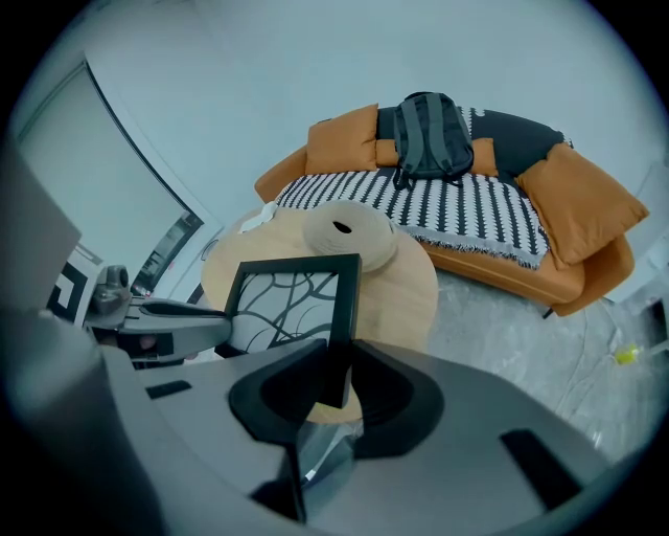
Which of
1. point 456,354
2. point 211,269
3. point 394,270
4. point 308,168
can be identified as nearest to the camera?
point 394,270

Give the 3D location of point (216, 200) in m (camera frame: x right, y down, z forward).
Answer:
(-1.128, -0.605, 1.185)

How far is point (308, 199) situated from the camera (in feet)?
2.632

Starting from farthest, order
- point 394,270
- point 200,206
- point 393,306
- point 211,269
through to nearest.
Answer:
point 200,206 > point 211,269 > point 394,270 > point 393,306

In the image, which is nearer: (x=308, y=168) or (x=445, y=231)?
(x=445, y=231)

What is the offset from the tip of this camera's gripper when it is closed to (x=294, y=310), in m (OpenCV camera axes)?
(-0.031, -0.014, 0.025)

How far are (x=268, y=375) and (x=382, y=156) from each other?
3.114 feet

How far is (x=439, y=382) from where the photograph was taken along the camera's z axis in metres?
0.049

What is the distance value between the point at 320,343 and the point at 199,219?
6.112ft

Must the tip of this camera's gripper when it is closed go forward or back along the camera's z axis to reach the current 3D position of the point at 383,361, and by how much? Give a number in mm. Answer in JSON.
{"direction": "back", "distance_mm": 33}

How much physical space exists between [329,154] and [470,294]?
108.0 centimetres

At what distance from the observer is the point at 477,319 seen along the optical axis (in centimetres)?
55.1

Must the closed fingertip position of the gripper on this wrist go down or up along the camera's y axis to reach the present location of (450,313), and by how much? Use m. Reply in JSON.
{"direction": "down", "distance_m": 0.166}

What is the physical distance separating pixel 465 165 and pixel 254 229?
0.930 metres

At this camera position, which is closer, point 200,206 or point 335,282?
point 335,282

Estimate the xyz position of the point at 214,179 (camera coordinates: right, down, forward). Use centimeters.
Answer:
(-110.5, -77.0, 108.7)

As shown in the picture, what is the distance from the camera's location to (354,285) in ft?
0.400

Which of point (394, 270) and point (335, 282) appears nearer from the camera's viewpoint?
point (335, 282)

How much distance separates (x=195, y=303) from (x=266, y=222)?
1394 millimetres

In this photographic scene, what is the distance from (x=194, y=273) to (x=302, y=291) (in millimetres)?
1709

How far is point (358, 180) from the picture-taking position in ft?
2.411

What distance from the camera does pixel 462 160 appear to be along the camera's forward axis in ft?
1.473

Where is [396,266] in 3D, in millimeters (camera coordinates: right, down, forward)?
(129, 2, 336)

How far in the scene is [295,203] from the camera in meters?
0.838

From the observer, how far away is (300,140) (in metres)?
1.110

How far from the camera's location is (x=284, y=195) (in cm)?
93.5

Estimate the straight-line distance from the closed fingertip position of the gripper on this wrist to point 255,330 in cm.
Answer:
8.0
